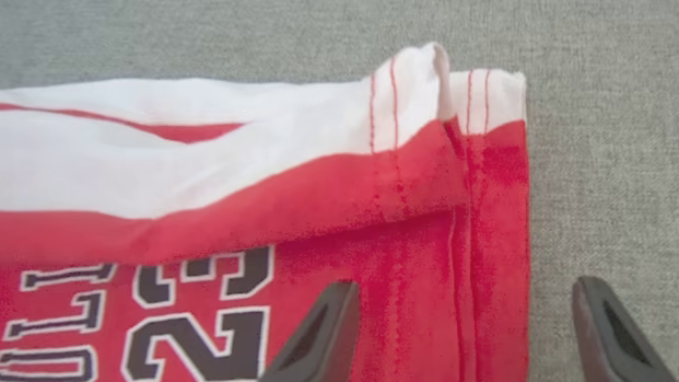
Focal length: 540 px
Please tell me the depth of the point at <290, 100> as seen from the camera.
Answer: roughly 16.5 centimetres
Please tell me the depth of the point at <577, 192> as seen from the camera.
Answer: roughly 13.3 centimetres
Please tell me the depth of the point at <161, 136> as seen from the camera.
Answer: roughly 17.2 centimetres
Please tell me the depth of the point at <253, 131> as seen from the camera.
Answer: roughly 15.3 centimetres
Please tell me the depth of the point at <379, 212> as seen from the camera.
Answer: roughly 12.9 centimetres
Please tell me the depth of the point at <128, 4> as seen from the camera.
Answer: roughly 23.8 centimetres
